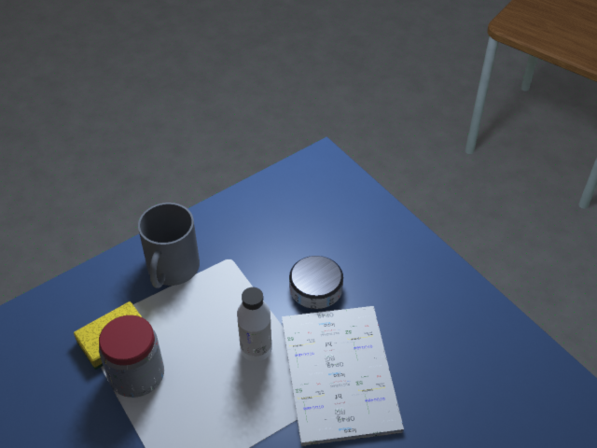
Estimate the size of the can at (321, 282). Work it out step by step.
Physical span ≈ 8.2 cm
Edge pixels: (289, 282), (342, 282)
Span in pixels = 342 - 289 = 53 px
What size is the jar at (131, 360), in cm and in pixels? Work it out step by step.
Physical span ≈ 11.8 cm
Edge pixels: (121, 317), (140, 396)
Span in pixels = √((140 - 121)² + (396 - 317)²) = 81 px
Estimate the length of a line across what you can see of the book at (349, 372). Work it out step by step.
Physical span ≈ 14.2 cm
Edge pixels: (292, 382), (388, 367)
Span in pixels = √((388 - 292)² + (382 - 367)²) = 97 px
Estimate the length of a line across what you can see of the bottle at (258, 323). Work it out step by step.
Physical span ≈ 4.5 cm
Edge pixels: (238, 325), (270, 323)
Span in pixels = √((270 - 238)² + (325 - 323)²) = 32 px
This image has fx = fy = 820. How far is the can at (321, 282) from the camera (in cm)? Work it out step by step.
Distance from the camera = focal length · physical span / span in pixels = 820 · 8.2 / 53 = 126.9 cm
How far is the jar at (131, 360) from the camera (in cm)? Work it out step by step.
Distance from the camera = focal length · physical span / span in pixels = 820 · 11.8 / 81 = 119.5 cm
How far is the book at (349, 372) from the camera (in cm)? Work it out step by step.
Distance from the camera = focal length · physical span / span in pixels = 820 · 14.2 / 97 = 120.0 cm
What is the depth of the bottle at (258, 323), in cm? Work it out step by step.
Distance from the camera = focal length · physical span / span in pixels = 820 · 4.5 / 32 = 115.3 cm
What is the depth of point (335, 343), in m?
1.219
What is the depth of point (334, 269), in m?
1.280
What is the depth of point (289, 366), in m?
1.194
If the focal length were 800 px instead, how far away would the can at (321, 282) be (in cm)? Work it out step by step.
Distance from the camera = focal length · physical span / span in pixels = 800 · 8.2 / 53 = 123.8 cm
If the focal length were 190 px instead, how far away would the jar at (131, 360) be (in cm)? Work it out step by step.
Distance from the camera = focal length · physical span / span in pixels = 190 · 11.8 / 81 = 27.7 cm
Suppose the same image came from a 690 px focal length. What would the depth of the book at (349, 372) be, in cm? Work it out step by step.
Distance from the camera = focal length · physical span / span in pixels = 690 · 14.2 / 97 = 101.0 cm
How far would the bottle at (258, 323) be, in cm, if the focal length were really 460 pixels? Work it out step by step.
Distance from the camera = focal length · physical span / span in pixels = 460 · 4.5 / 32 = 64.7 cm
